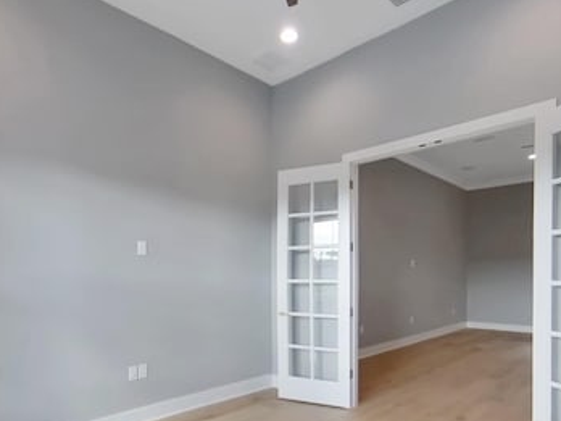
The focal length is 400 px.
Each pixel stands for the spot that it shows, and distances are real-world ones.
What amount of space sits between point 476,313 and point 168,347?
7.63m

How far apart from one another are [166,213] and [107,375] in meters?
1.41

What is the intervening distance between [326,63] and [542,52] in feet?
5.99

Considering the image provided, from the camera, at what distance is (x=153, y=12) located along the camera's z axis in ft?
11.3

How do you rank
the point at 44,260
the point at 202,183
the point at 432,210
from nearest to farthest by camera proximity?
the point at 44,260 < the point at 202,183 < the point at 432,210

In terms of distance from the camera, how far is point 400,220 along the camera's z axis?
693cm

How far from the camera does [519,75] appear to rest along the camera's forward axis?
118 inches

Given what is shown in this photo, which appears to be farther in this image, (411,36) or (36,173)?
(411,36)

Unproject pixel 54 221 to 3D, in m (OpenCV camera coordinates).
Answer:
(-1.59, 0.10, 2.71)

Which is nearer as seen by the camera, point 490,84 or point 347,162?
point 490,84

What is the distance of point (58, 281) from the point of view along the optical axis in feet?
8.75

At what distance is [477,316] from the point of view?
8736mm

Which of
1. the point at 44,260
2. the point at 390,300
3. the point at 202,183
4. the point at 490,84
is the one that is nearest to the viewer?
the point at 44,260

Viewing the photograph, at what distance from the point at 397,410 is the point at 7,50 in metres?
4.07

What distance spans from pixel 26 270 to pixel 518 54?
3584 millimetres

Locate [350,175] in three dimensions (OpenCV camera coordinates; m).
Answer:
(0.61, -0.27, 3.80)

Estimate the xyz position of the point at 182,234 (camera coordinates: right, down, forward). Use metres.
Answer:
(-0.89, 0.25, 3.55)

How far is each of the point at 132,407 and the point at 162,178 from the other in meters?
1.92

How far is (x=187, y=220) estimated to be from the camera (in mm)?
3612

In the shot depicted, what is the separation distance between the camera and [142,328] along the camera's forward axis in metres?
3.10

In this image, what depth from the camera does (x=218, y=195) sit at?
3.93 meters

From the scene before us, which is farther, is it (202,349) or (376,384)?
(376,384)

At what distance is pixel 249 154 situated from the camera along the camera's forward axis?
435cm
